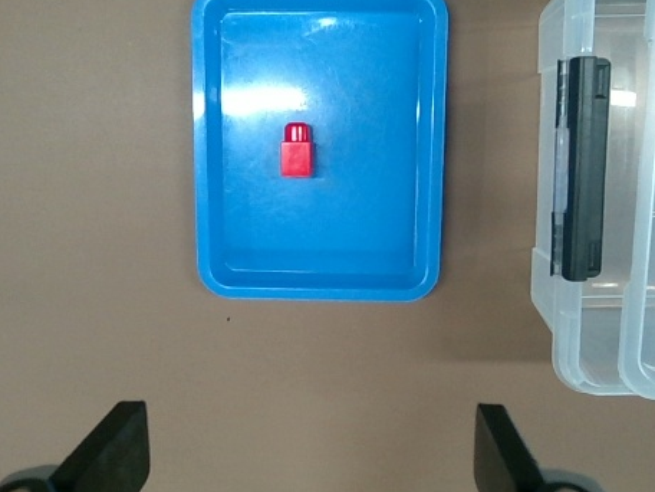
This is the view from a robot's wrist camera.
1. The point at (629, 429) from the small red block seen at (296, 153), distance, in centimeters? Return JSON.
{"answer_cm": 51.4}
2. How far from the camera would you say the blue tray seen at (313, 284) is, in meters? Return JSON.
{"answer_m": 0.631}
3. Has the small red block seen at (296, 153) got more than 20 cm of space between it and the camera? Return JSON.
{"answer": true}
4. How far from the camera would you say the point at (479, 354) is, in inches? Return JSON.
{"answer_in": 25.7}
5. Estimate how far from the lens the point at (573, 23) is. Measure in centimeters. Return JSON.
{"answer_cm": 42.4}
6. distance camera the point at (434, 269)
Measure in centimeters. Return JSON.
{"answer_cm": 60.6}
